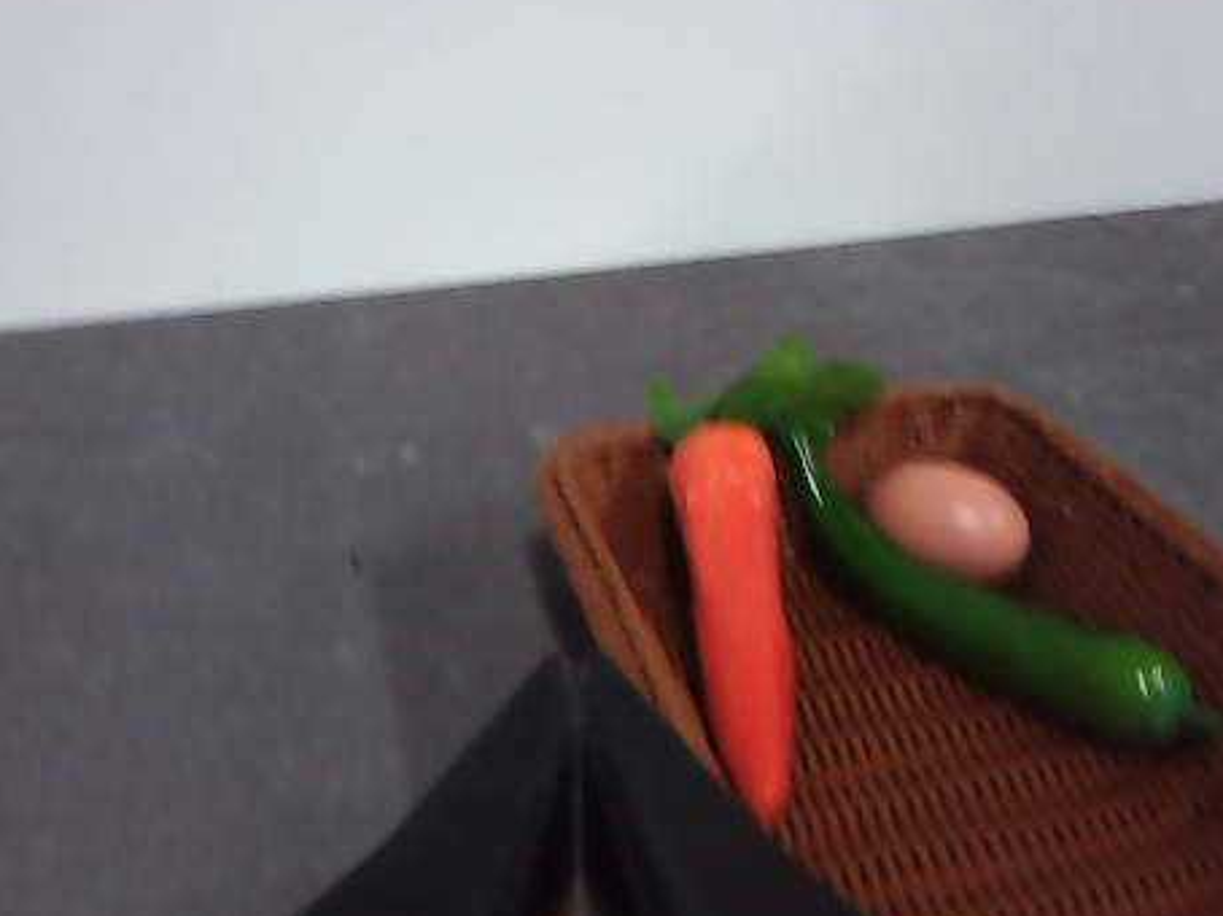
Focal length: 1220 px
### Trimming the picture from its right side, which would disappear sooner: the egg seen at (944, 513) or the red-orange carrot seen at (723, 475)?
the egg

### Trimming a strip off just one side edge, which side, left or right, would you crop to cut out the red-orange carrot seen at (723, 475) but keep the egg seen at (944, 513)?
left

